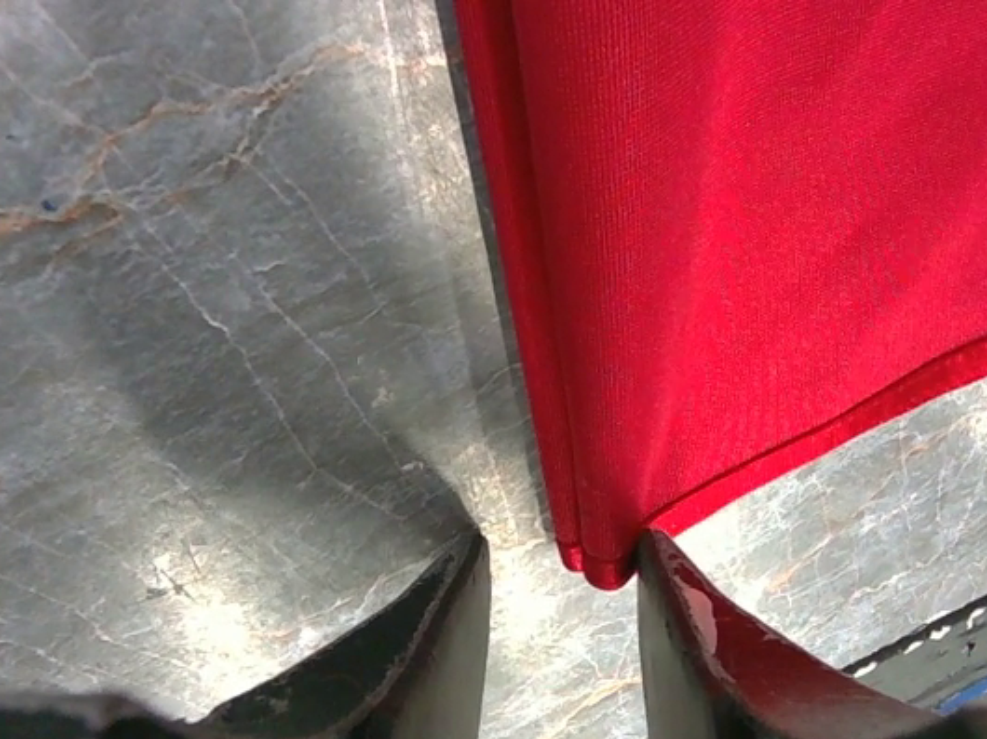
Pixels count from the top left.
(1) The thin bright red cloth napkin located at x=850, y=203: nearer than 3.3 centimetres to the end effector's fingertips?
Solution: No
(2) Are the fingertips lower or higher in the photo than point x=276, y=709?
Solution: Higher
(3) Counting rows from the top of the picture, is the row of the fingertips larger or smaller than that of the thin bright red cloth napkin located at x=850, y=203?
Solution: Larger
